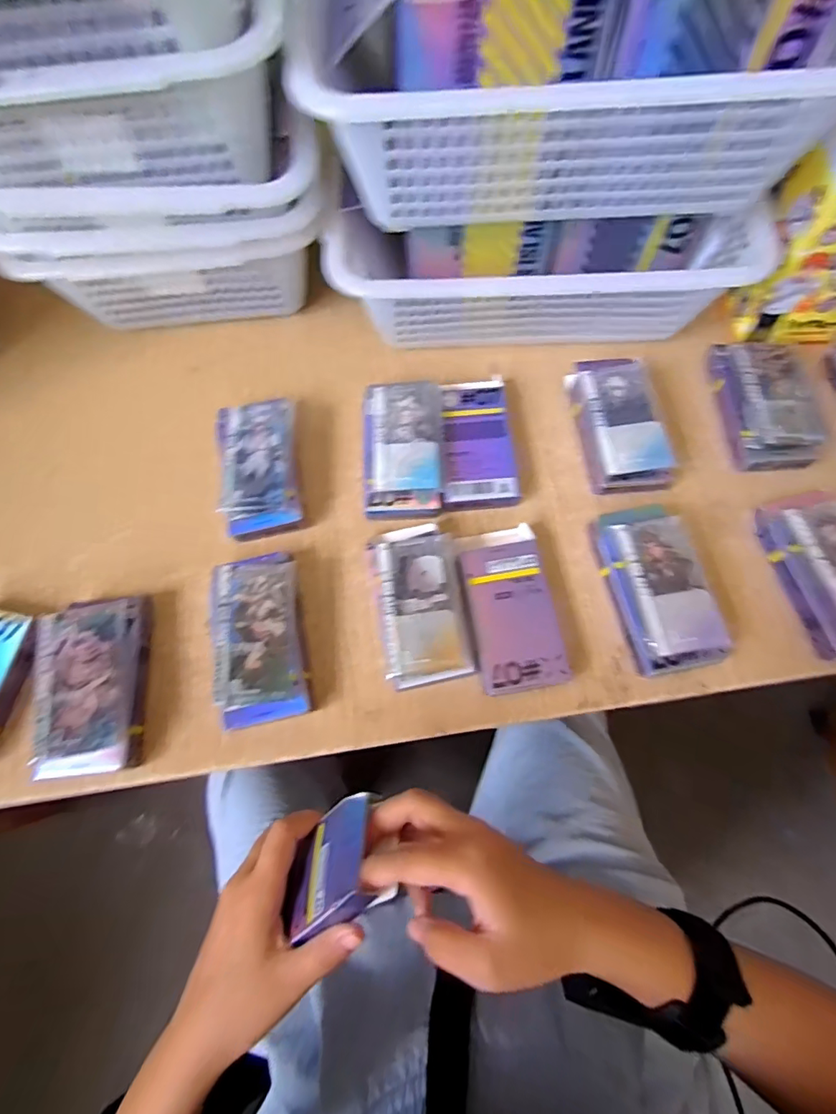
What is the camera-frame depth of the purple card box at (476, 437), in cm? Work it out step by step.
Opposite edges: (466, 382), (483, 507)
Physical span across the line of sight ≈ 10.9 cm
Span in pixels = √((483 - 466)² + (507 - 382)²) = 126 px
Focal length ≈ 510 px
Distance = focal length · physical span / span in pixels = 510 · 10.9 / 126 = 44.1 cm
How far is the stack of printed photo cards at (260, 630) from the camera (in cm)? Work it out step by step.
Opposite edges: (246, 559), (265, 723)
Physical span across the line of sight ≈ 12.2 cm
Span in pixels = √((265 - 246)² + (723 - 559)²) = 165 px
Distance = focal length · physical span / span in pixels = 510 · 12.2 / 165 = 37.7 cm
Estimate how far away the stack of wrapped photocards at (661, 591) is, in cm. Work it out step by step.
Opposite edges: (630, 509), (689, 668)
Physical span across the line of sight ≈ 12.7 cm
Span in pixels = √((689 - 630)² + (668 - 509)²) = 170 px
Distance = focal length · physical span / span in pixels = 510 · 12.7 / 170 = 38.1 cm
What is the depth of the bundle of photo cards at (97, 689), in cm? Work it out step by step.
Opposite edges: (93, 601), (88, 776)
Physical span across the line of sight ≈ 12.6 cm
Span in pixels = √((93 - 88)² + (776 - 601)²) = 175 px
Distance = focal length · physical span / span in pixels = 510 · 12.6 / 175 = 36.7 cm
